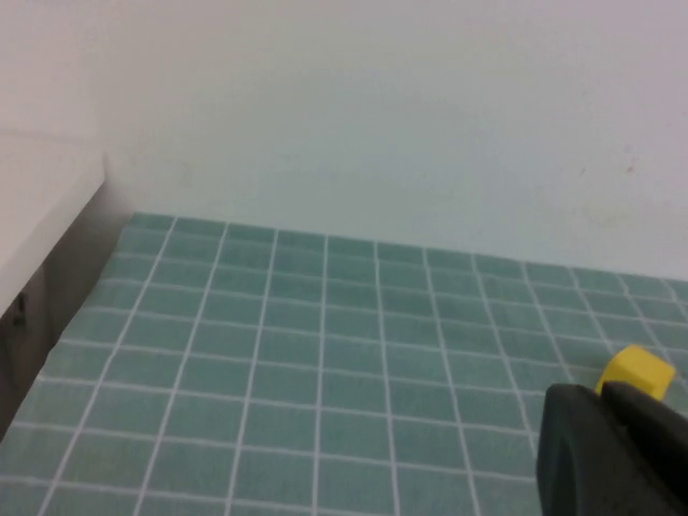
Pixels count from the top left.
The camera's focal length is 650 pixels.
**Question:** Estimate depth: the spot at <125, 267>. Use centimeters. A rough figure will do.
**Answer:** In camera coordinates, the spot at <125, 267> has a depth of 56cm.

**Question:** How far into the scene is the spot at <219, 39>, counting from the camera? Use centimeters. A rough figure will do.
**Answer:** The depth of the spot at <219, 39> is 56cm.

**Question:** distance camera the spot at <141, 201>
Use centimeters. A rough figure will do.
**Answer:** The range from the camera to the spot at <141, 201> is 64cm.

